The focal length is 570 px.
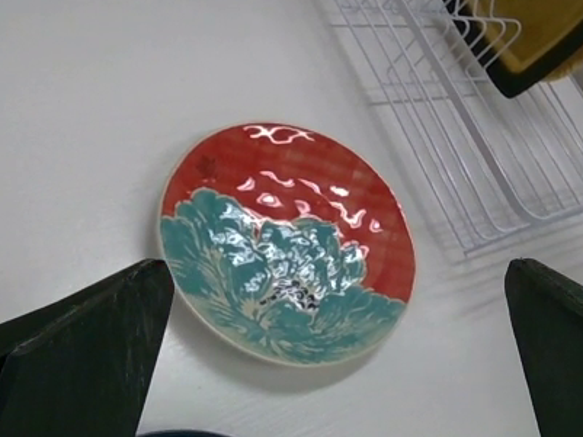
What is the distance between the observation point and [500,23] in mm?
634

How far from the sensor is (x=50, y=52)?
48.0 centimetres

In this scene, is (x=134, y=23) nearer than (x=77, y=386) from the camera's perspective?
No

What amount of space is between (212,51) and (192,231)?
0.203 m

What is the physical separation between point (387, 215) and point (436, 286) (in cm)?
8.1

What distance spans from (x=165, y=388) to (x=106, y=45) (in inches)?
11.60

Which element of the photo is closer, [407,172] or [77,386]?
[77,386]

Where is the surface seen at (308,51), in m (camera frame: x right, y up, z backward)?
(0.019, 0.176, -0.596)

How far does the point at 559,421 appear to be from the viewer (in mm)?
110

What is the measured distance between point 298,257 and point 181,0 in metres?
0.286

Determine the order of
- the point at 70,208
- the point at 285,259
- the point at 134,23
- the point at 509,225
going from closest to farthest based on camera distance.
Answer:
the point at 70,208 < the point at 285,259 < the point at 134,23 < the point at 509,225

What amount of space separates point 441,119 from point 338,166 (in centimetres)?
18.2

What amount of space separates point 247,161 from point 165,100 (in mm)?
91

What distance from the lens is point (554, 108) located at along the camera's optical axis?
28.39 inches

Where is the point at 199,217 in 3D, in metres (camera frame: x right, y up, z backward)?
(-0.068, 0.001, -0.440)

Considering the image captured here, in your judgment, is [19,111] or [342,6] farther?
[342,6]

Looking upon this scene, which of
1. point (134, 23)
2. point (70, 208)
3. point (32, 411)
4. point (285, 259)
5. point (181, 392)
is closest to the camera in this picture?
point (32, 411)

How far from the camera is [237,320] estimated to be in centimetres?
40.9

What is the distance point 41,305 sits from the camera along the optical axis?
1.269 ft

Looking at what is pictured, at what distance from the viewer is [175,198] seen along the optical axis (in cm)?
43.2

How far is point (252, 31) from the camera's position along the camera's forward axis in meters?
0.578

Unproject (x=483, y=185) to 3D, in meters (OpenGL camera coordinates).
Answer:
(0.208, 0.036, -0.597)

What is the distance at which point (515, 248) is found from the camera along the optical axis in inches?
22.46
